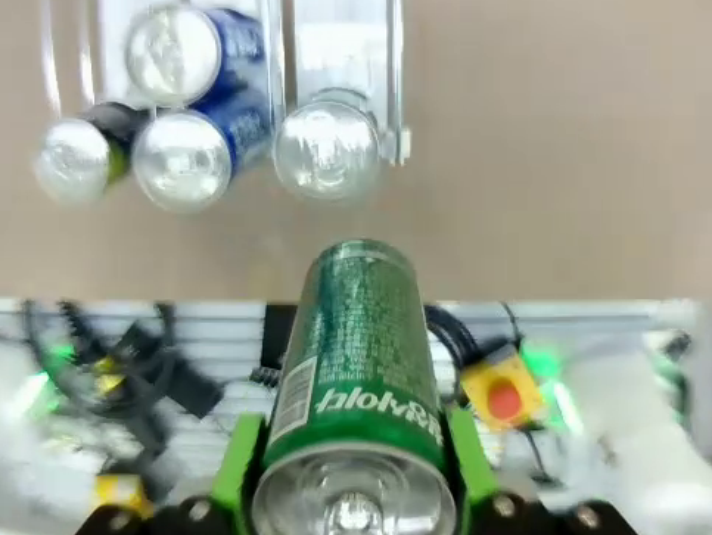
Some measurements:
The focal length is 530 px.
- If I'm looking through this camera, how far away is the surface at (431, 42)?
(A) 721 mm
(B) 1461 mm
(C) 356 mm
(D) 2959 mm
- (C) 356 mm
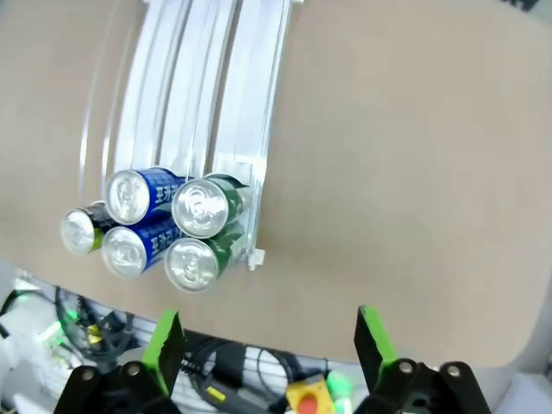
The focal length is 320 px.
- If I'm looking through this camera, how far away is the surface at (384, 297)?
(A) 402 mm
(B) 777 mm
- (A) 402 mm
